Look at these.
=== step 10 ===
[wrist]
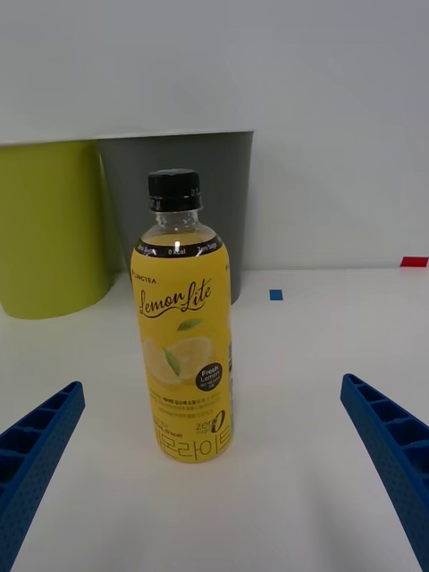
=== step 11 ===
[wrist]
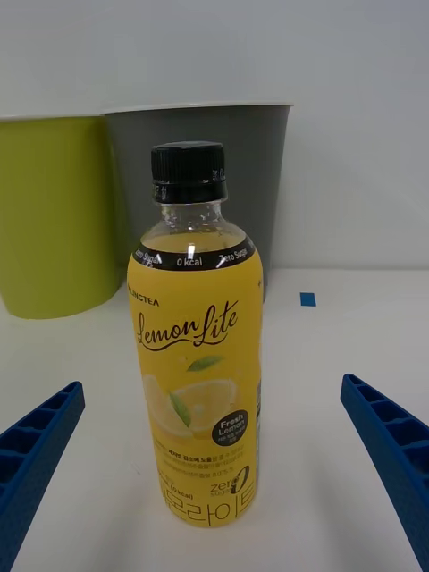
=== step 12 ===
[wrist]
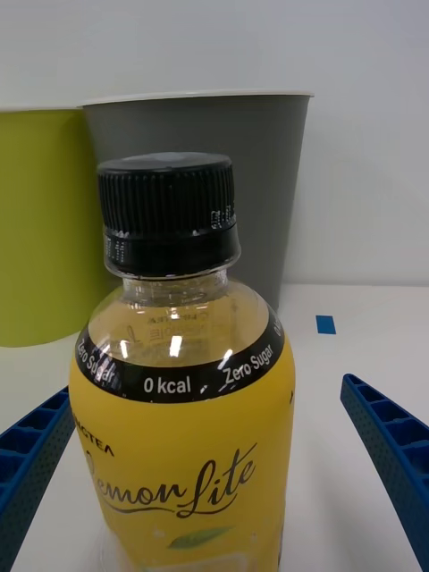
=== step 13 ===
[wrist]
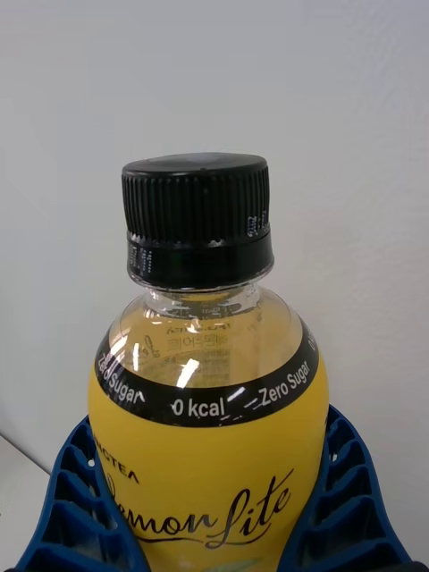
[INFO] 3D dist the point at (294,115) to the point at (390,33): 51 mm
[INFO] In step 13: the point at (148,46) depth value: 205 mm
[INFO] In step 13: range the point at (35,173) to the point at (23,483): 542 mm
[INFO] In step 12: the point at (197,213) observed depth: 68 mm
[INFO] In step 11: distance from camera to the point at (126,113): 308 mm
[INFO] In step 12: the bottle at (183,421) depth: 71 mm
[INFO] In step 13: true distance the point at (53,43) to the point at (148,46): 75 mm
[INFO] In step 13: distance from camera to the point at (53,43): 230 mm
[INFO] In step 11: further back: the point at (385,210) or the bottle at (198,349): the point at (385,210)
